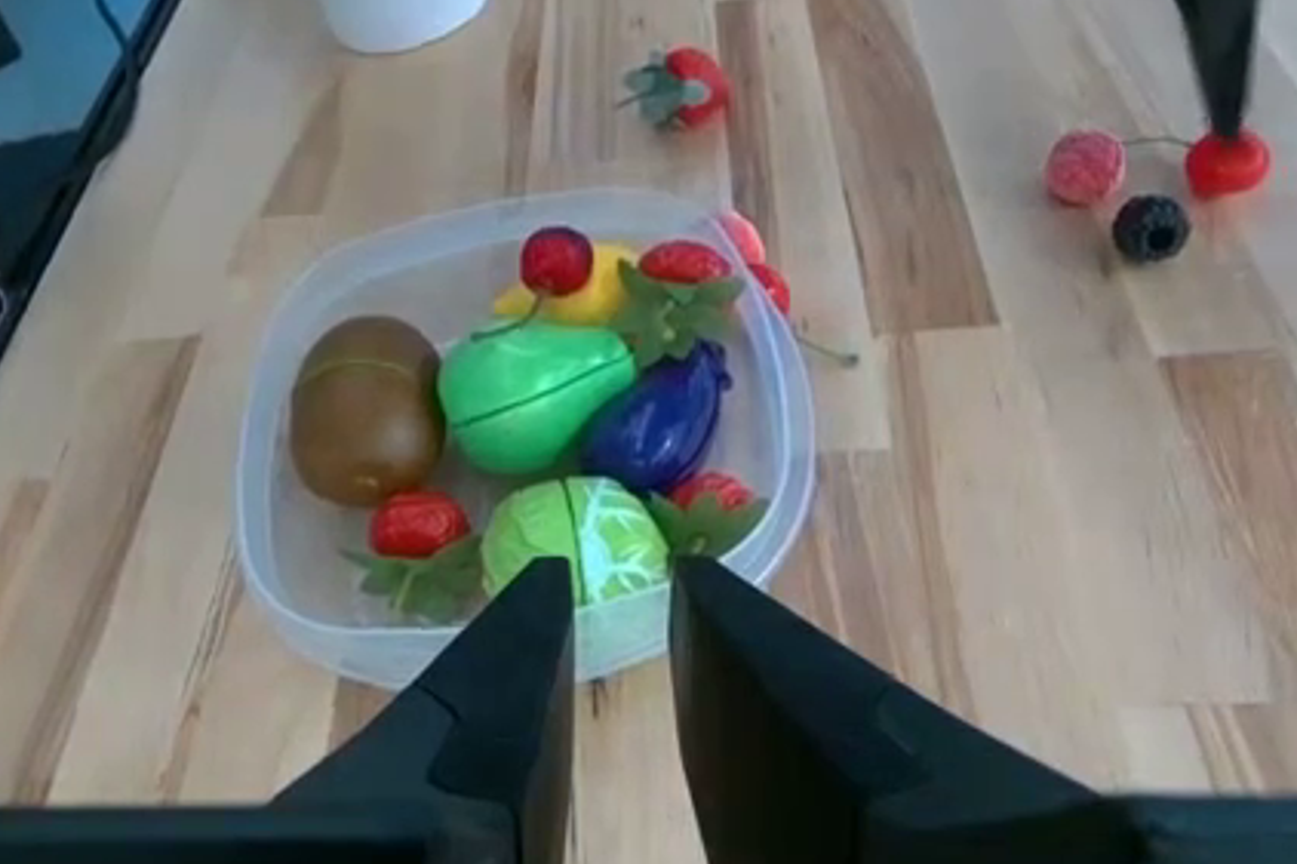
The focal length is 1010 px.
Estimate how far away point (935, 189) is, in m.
0.392
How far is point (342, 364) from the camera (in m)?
0.311
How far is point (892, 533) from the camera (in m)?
0.306
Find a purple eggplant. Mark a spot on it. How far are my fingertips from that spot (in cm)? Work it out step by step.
Where the fingertips would meet: at (638, 602), depth ≈ 10.9 cm
Purple eggplant: at (653, 428), depth ≈ 28.3 cm
Forward = object depth - fingertip depth = 28.3 - 10.9 = 17.4 cm
Right of the fingertips ≈ 2.1 cm
Down from the fingertips ≈ -1.9 cm
Total distance = sqrt(forward^2 + right^2 + down^2) = sqrt(17.4^2 + 2.1^2 + (-1.9)^2) = 17.6 cm
